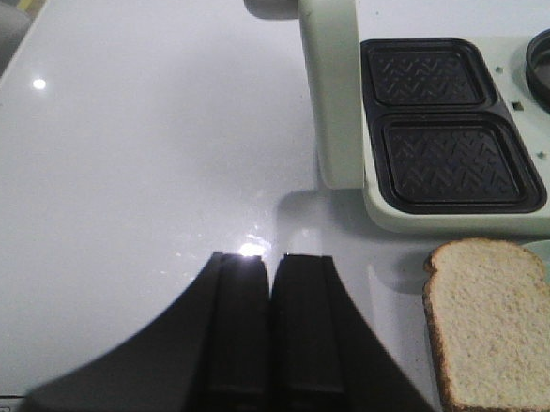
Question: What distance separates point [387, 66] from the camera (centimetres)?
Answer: Its depth is about 50.6cm.

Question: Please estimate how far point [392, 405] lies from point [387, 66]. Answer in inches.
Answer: That's roughly 19.1in.

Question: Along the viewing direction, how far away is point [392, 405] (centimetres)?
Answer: It's about 7.0cm away.

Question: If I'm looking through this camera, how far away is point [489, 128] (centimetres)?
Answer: Somewhere near 44.4cm.

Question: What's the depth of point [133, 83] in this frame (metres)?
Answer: Looks like 0.583m.

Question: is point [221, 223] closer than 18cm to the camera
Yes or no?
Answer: No.

